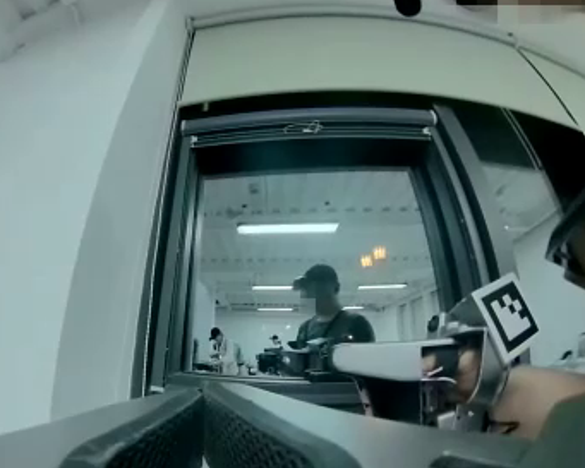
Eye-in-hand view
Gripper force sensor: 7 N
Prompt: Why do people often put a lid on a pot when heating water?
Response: A lid keeps the heat in, so the water boils sooner.

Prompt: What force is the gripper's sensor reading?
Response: 7 N

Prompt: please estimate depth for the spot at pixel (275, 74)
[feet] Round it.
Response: about 3 ft

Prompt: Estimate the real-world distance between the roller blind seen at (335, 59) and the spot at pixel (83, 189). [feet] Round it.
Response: about 3 ft

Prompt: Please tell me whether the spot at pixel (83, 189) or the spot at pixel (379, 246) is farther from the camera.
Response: the spot at pixel (379, 246)

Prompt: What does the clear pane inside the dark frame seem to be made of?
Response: Glass

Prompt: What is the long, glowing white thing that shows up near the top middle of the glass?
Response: A ceiling light

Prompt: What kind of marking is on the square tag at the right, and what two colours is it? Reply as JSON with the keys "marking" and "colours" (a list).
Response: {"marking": "blocky square code", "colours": ["black", "white"]}

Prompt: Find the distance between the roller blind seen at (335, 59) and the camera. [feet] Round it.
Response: about 3 ft

